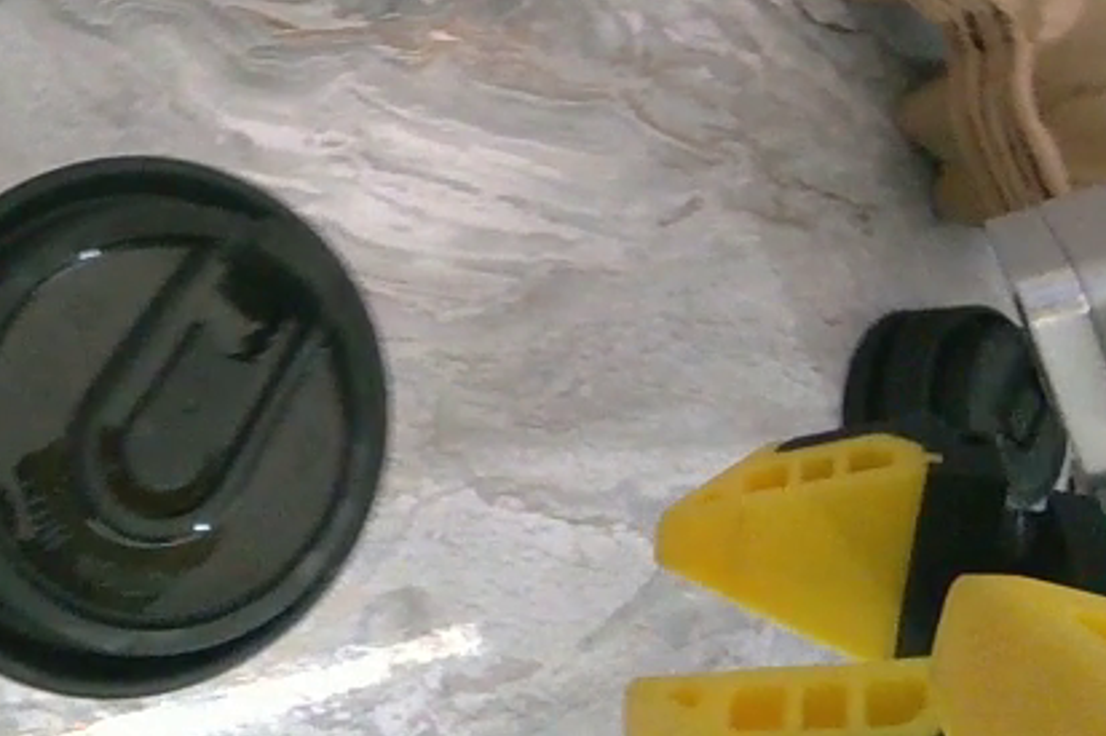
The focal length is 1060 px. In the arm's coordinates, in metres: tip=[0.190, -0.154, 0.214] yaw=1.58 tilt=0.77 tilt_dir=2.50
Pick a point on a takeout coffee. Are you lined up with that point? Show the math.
Takeout coffee: at (121, 421)
Where the gripper would land if it went straight down: (169, 531)
Error right in the picture ≈ -0.009 m
Error up in the picture ≈ 0.017 m
Picture right, in the arm's axes = (cos(yaw), sin(yaw)) = (cos(1.58), sin(1.58)) = (-0.009, 1.000)
Picture up, in the arm's axes = (-sin(yaw), cos(yaw)) = (-1.000, -0.009)
Move = error right * picture right + error up * picture up = -0.009 * (-0.009, 1.000) + 0.017 * (-1.000, -0.009) = (-0.017, -0.009) m
Goal = tip + move = (0.190, -0.154) + (-0.017, -0.009) = (0.173, -0.163) m
Distance to move = sqrt((-0.017)^2 + (-0.009)^2) = 0.019 m
Lined up (within 0.02 m)? 0.019 < 0.02, so yes
